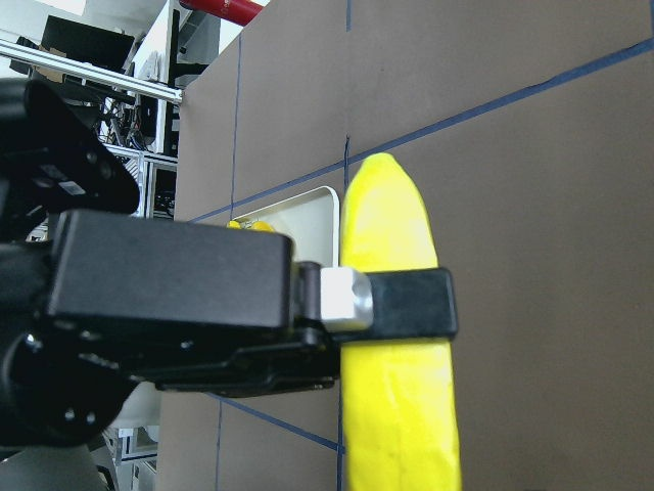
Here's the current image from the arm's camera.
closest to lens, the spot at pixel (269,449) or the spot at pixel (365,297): spot at pixel (365,297)
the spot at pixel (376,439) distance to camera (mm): 138
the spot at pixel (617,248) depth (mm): 375
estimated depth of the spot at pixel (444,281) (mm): 145
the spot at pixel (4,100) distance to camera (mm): 153
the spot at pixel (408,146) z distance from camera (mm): 583
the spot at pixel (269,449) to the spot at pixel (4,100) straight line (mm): 739
